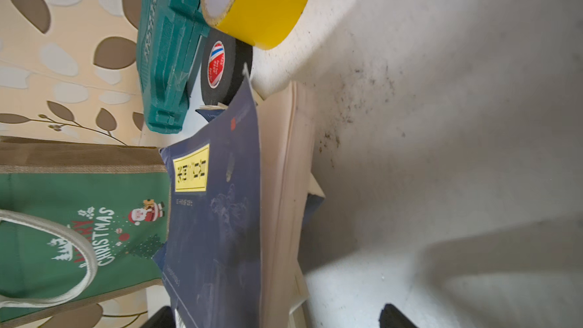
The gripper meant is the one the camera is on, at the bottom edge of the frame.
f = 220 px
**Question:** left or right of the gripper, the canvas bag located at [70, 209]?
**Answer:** Left

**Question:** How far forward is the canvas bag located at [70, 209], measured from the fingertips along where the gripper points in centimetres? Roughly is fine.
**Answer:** About 24cm

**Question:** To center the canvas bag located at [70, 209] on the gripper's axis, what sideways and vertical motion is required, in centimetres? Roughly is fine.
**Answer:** Left: 33cm, down: 9cm

